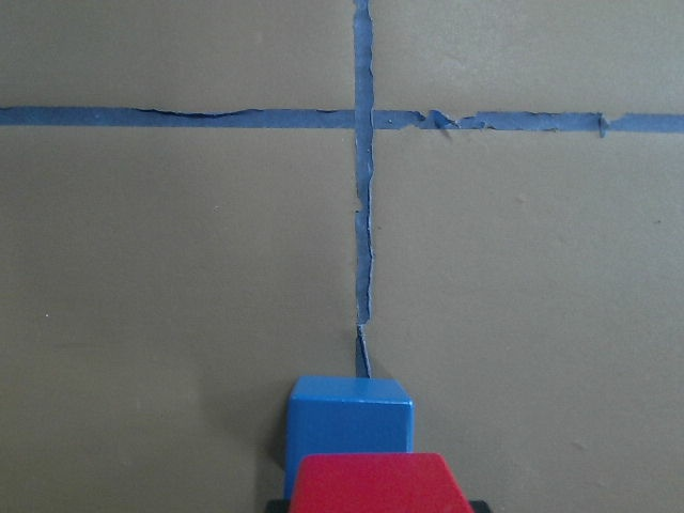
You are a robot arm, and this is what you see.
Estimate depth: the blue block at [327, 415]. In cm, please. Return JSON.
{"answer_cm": 19.7}
